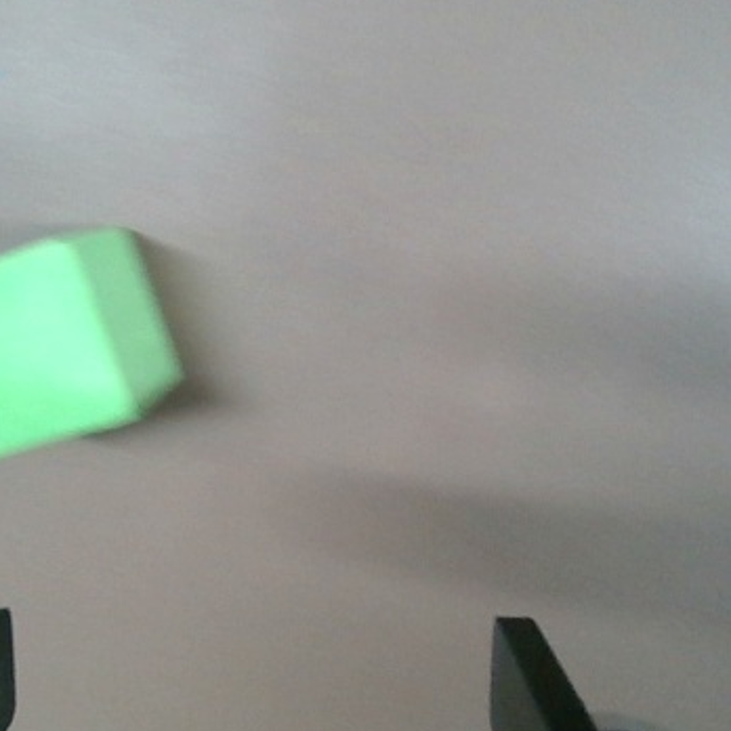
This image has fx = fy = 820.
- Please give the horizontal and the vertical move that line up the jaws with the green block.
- 7.3cm to the left and 5.5cm up
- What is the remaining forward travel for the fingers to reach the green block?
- Roughly 9.5cm
